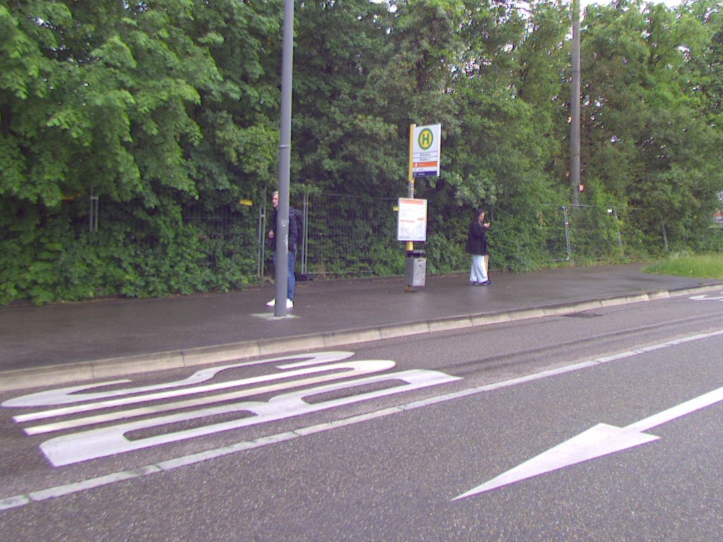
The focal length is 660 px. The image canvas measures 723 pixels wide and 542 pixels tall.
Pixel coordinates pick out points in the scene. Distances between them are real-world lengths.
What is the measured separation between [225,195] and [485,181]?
820 centimetres

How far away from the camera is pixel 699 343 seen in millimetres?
8775

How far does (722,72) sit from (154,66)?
1237 inches

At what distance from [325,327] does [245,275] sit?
473 centimetres

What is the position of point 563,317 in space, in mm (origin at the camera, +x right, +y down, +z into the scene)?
(3516, 775, 11484)

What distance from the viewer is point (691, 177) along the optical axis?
25.1m

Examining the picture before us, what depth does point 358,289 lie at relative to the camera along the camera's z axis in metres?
13.7

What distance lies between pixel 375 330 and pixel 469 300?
3.11m

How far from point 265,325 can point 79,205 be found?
4772 millimetres

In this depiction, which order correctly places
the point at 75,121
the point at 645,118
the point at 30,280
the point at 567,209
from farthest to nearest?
the point at 645,118
the point at 567,209
the point at 30,280
the point at 75,121

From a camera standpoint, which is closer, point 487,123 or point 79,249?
point 79,249

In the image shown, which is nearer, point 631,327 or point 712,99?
point 631,327

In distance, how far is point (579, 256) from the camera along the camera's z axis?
864 inches

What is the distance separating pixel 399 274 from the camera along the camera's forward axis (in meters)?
16.6

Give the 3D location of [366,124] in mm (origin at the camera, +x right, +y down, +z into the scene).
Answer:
(111, -3018, 13997)

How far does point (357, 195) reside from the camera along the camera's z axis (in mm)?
16204

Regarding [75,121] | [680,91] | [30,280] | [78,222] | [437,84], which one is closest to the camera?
[75,121]

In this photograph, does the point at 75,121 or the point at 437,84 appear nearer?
the point at 75,121

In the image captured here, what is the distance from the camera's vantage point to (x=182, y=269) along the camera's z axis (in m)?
12.9

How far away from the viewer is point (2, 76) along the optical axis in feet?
29.0

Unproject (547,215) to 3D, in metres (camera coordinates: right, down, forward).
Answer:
(5.91, -1.72, 20.81)

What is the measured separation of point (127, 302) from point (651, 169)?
22.4 metres

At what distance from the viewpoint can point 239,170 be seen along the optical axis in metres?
14.4
